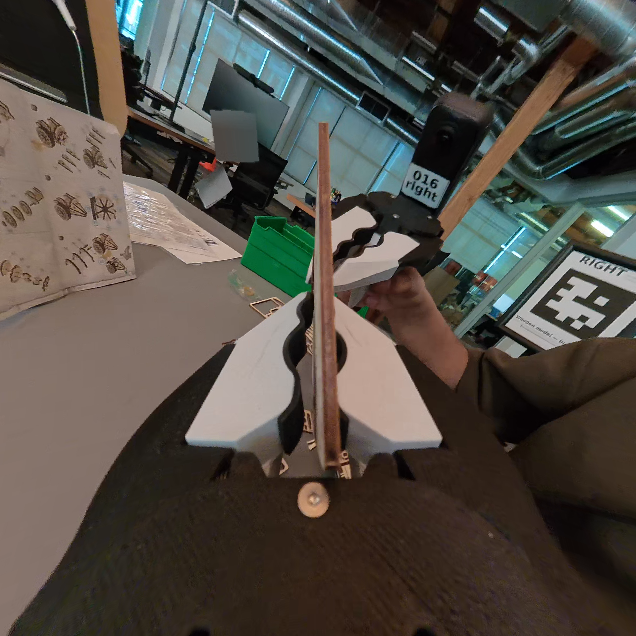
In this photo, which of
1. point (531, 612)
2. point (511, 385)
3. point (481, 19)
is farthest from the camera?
point (481, 19)

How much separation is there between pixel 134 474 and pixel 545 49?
3653 millimetres

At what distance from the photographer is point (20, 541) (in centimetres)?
13.1

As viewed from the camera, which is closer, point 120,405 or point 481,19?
point 120,405

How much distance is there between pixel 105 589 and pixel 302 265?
517 mm

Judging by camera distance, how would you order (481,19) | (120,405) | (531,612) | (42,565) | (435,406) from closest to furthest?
(531,612) < (435,406) < (42,565) < (120,405) < (481,19)

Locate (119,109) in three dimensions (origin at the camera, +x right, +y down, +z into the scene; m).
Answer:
(-0.225, -0.237, 0.302)

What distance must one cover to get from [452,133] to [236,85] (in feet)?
21.57

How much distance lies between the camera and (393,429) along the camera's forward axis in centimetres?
6.7

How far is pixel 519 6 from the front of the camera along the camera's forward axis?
1.83m

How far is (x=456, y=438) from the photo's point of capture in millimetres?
65

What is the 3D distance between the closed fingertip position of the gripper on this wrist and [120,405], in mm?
183

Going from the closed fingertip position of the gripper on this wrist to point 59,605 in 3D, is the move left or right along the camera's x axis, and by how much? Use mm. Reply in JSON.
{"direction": "left", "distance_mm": 40}

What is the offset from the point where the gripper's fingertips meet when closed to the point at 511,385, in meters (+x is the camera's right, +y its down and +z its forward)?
(0.252, 0.102, 0.195)

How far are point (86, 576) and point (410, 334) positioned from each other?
1.146ft

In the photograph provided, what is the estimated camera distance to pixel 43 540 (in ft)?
0.44

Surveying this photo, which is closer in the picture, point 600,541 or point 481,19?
point 600,541

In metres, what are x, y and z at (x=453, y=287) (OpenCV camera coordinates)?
(2.151, -0.490, 4.220)

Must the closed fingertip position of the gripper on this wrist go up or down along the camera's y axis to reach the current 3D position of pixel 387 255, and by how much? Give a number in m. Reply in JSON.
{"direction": "up", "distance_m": 0.030}

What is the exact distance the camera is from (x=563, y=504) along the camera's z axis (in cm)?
25.2

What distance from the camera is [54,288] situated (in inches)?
9.75

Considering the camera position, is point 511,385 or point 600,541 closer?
point 600,541

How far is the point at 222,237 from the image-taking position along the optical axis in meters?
0.63

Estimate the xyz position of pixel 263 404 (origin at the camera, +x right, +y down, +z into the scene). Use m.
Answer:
(-0.015, 0.024, 0.073)

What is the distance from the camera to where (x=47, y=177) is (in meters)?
0.23

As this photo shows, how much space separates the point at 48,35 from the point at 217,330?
29.7cm

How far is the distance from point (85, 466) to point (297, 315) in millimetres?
176
